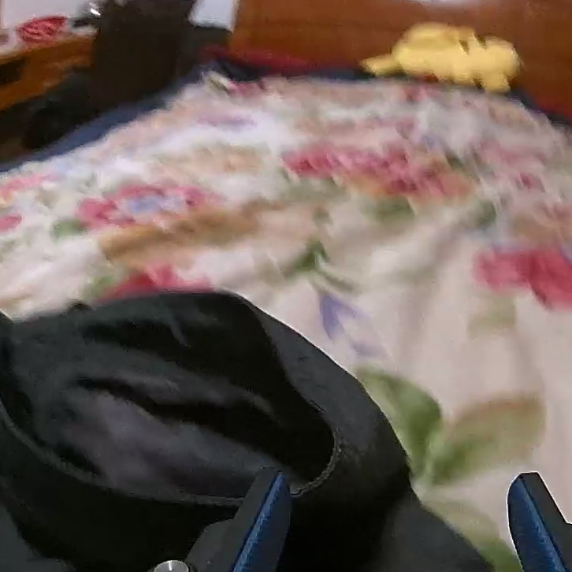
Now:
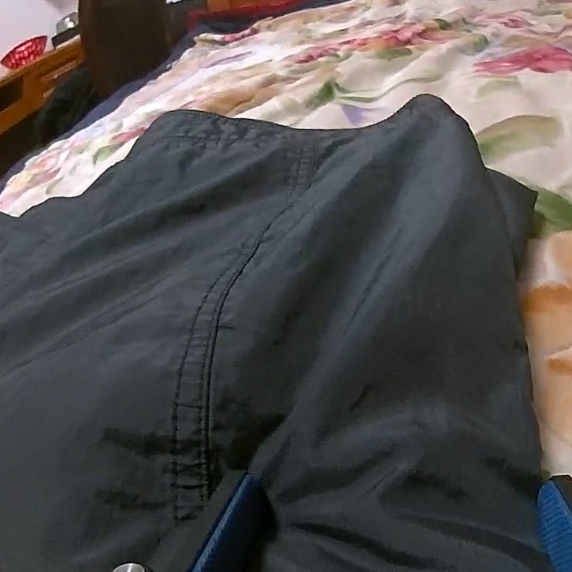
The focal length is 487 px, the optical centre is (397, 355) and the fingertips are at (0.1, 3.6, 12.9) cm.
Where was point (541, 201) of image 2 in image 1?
[496, 565]
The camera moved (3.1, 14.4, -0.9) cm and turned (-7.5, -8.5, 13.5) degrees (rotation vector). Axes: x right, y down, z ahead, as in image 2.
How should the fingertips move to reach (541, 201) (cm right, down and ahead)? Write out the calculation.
Same point in image 1: (496, 565)
Lens distortion: too large to triangulate
Depth ≈ 24.8 cm
Right of the camera ≈ 7.9 cm
Down from the camera ≈ -8.4 cm
From the fingertips = (right, down, depth) − fingertips = (7.9, -8.4, 24.8) − (0.1, 3.6, 12.9) = (7.8, -12.0, 11.9) cm
Would closing now pinch that exact spot? no
